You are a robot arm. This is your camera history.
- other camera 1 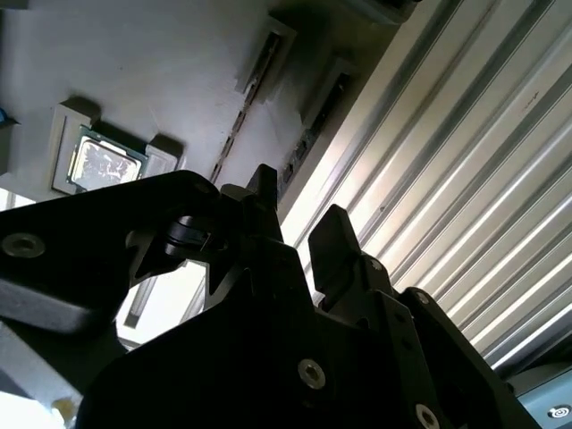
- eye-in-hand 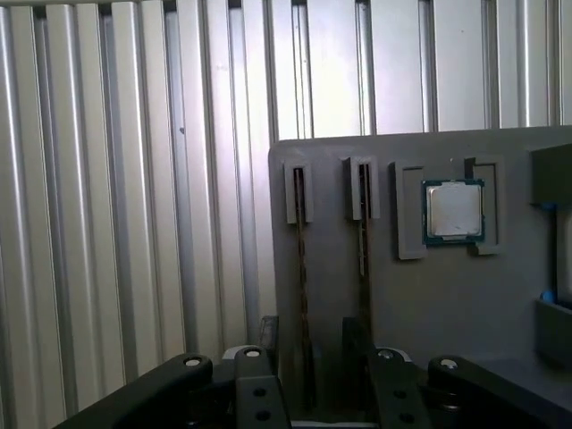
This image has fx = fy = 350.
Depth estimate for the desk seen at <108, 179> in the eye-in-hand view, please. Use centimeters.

22.0

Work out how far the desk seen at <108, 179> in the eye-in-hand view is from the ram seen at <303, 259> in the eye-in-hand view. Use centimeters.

13.1

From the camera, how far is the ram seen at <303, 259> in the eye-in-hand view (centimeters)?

21.0

